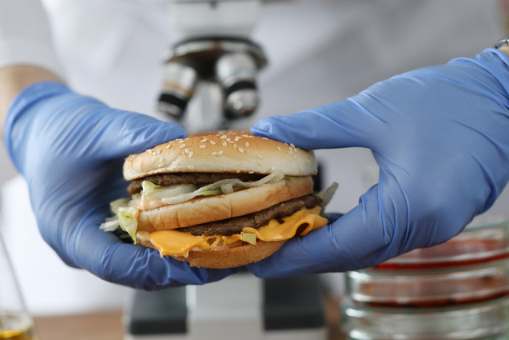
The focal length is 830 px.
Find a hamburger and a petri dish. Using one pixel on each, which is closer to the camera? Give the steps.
Hamburger: pixel (218, 198), depth ≈ 41.2 cm
Petri dish: pixel (436, 284), depth ≈ 48.2 cm
Comparison: 41.2 < 48.2
Closer to the camera: hamburger
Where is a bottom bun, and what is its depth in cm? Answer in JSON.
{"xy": [226, 254], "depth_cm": 41.2}
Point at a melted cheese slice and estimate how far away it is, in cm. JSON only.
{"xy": [211, 242], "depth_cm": 41.4}
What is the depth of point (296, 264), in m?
0.42
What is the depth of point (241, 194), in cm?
41.2
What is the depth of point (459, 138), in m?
0.41
